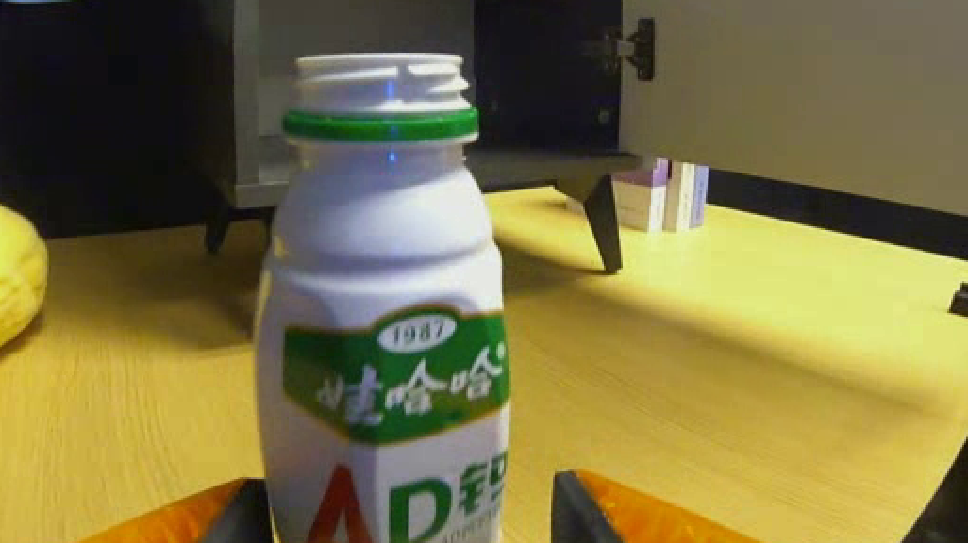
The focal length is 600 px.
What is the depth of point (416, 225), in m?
0.11
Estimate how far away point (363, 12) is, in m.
0.66
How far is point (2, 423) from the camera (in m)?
0.28
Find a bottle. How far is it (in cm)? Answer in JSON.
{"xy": [380, 281], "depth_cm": 10.4}
